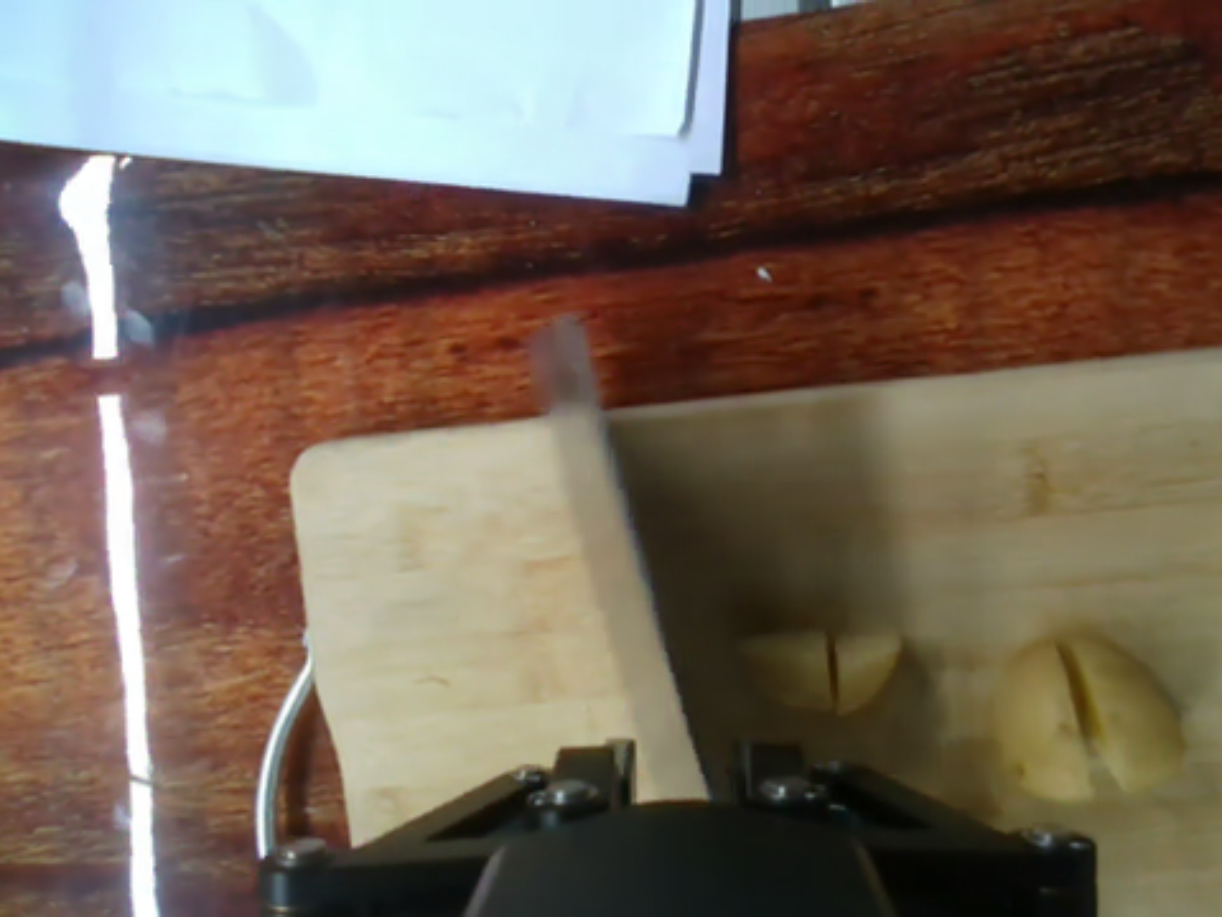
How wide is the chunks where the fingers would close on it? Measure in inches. 0.9
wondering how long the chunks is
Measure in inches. 1.5
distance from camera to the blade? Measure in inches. 12.4
